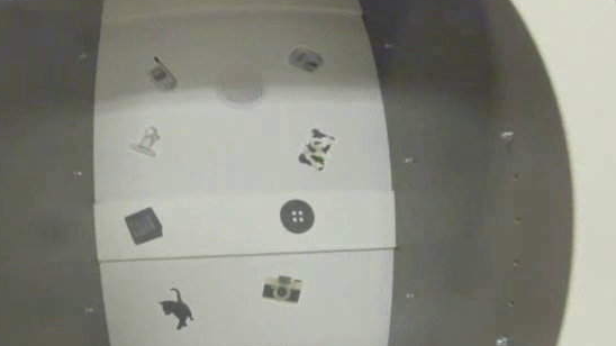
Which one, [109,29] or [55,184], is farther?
[109,29]

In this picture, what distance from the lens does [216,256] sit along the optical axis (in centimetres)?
39.5

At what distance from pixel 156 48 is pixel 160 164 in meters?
0.190

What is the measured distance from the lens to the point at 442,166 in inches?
13.36

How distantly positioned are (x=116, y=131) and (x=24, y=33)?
201 mm

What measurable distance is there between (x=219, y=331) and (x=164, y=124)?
0.962 feet

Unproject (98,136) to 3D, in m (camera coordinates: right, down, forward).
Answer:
(-0.248, -0.065, 0.401)

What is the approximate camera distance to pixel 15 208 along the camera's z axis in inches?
8.34

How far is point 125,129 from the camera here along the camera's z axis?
40.9cm

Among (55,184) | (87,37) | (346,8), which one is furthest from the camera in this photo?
(346,8)

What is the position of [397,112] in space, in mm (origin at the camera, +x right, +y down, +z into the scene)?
(108, -87, 436)

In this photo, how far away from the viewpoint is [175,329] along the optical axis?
365 millimetres

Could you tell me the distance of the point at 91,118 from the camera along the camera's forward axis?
15.55 inches

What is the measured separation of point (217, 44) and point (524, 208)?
41.3 cm

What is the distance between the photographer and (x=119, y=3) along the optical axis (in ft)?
1.475

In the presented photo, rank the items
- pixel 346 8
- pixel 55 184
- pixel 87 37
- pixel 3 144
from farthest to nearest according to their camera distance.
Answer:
pixel 346 8 → pixel 87 37 → pixel 55 184 → pixel 3 144

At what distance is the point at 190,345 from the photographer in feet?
1.195

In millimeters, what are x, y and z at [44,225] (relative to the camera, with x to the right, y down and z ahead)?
(-222, 38, 254)

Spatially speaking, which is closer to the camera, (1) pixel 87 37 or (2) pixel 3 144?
(2) pixel 3 144

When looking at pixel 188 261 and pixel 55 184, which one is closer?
pixel 55 184

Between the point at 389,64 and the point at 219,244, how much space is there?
330 mm

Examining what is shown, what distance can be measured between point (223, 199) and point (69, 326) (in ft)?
0.756

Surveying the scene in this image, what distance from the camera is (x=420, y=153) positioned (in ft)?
1.253
